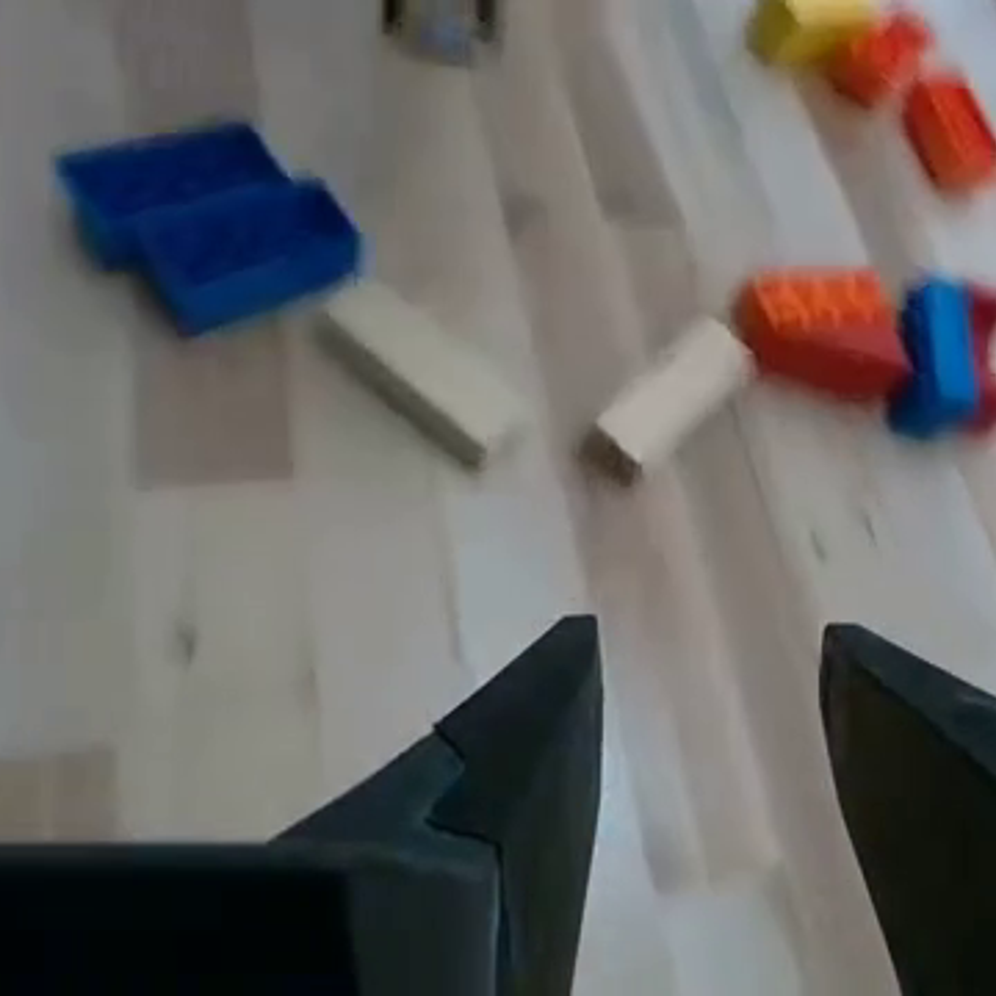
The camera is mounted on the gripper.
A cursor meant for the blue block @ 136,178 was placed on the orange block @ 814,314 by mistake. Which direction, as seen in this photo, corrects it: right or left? Left
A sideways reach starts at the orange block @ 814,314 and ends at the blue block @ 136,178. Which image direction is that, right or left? Left
